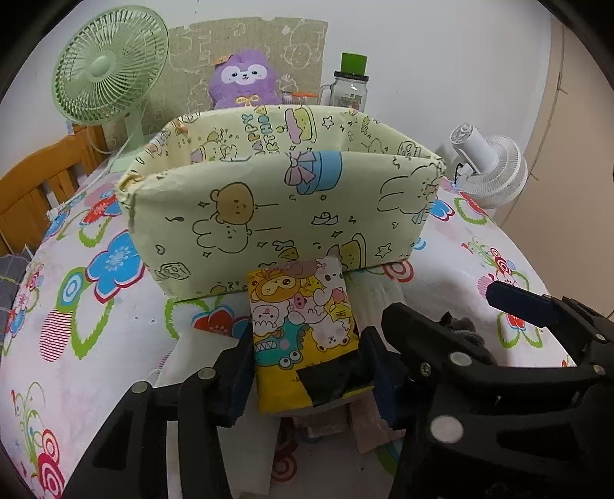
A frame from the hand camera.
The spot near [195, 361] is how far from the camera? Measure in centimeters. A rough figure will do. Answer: 11 centimeters
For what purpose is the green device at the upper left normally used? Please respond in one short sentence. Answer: It is a fan, which is normally used to circulate air and provide cooling.
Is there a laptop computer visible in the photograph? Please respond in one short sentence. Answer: No, there is no laptop computer visible in the photograph.
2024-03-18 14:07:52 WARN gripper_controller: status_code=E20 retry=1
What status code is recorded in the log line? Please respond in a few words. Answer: The status code is E20.
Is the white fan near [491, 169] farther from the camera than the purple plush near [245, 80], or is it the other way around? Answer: The white fan
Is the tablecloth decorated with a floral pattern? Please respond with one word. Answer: Yes
